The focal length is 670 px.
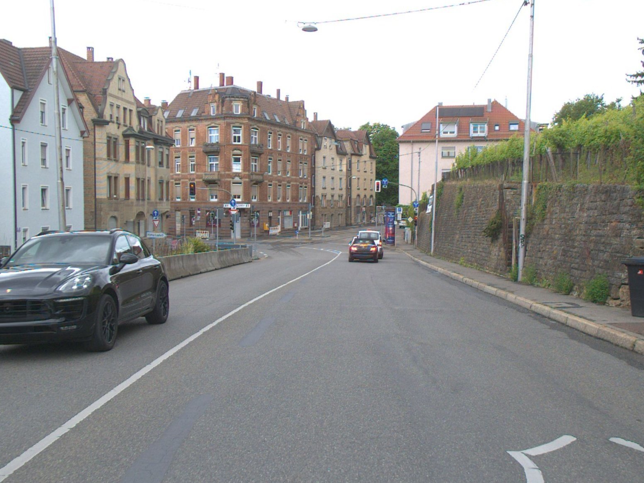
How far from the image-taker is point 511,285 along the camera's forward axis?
19.6m

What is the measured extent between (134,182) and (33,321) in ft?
182

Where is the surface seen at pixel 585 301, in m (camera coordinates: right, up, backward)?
(5.93, -1.30, -15.01)

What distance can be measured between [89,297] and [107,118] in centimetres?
5131

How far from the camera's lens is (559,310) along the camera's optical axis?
13464 millimetres

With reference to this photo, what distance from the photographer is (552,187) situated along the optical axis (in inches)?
779

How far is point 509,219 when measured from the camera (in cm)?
2332

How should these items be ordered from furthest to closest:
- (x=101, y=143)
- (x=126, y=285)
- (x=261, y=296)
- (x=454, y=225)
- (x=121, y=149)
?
(x=121, y=149), (x=101, y=143), (x=454, y=225), (x=261, y=296), (x=126, y=285)

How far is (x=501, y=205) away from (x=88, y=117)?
41946 mm

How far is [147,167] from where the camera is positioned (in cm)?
6507

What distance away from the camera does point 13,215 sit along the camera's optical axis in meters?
44.2

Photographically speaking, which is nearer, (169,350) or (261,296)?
(169,350)

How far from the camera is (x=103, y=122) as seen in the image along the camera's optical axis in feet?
188

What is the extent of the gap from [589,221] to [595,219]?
1.40 feet

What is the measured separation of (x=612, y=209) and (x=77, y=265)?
11.3 metres

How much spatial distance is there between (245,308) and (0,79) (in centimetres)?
3670

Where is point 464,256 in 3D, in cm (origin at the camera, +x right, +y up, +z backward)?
(711, -74, -3345)

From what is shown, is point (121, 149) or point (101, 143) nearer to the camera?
point (101, 143)

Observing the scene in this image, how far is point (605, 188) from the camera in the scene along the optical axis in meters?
15.5

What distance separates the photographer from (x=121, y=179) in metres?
61.3

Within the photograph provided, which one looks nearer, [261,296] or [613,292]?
[613,292]

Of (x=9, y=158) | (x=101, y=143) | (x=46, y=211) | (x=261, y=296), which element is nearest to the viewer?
(x=261, y=296)

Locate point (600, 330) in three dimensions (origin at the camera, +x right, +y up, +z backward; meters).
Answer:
(4.63, -1.40, -11.07)
